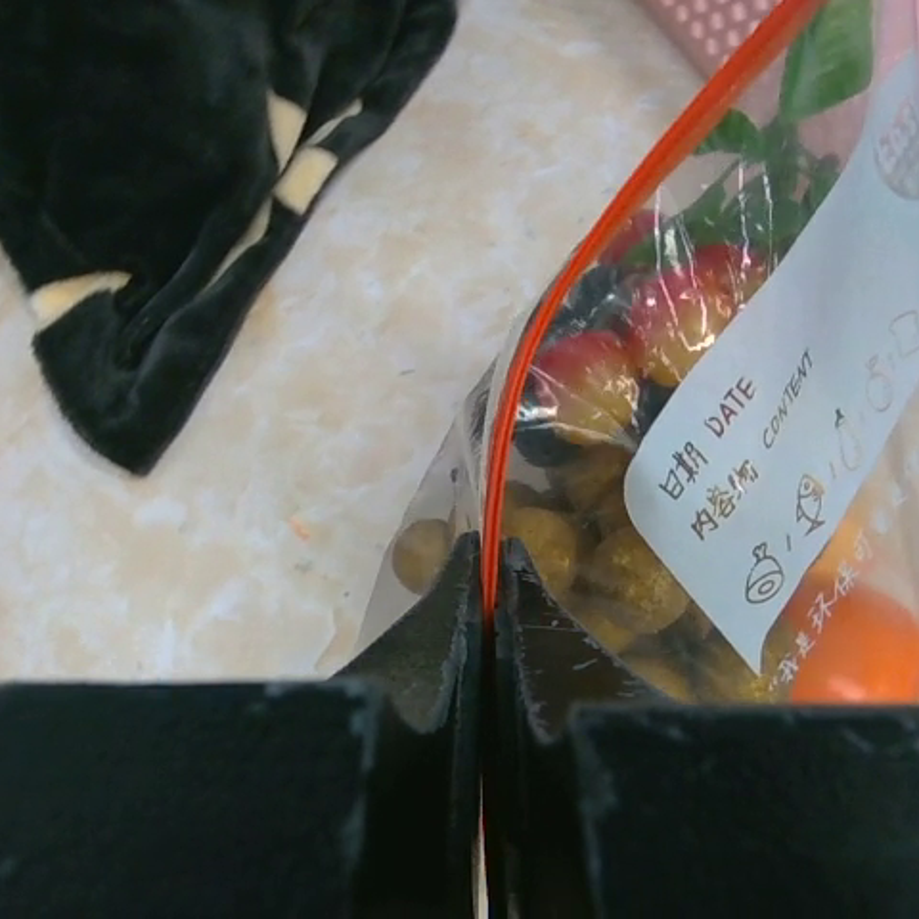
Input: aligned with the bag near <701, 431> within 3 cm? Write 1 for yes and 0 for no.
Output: 0
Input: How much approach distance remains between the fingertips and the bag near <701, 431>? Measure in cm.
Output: 1.5 cm
